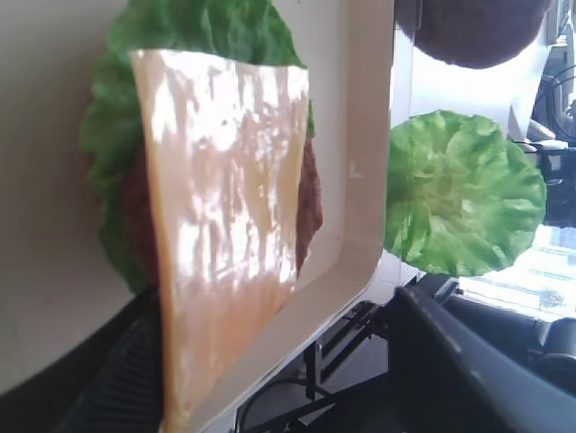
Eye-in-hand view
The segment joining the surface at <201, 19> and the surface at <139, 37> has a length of 1.0in.
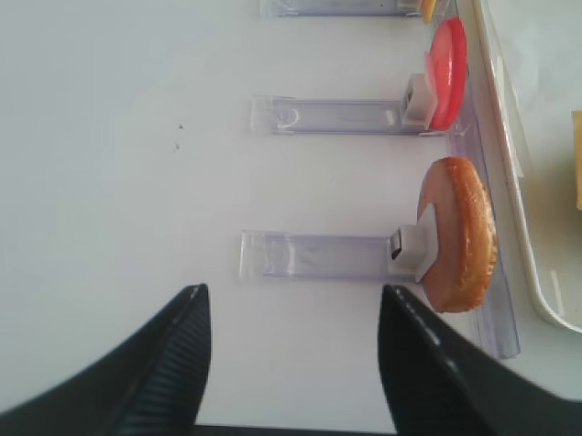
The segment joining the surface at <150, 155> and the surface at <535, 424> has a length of 13.9in.
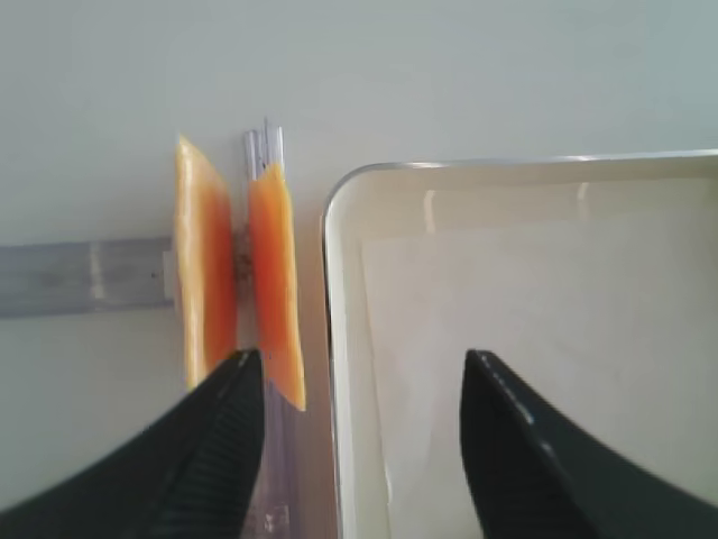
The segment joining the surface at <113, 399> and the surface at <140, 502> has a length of 9.0in.
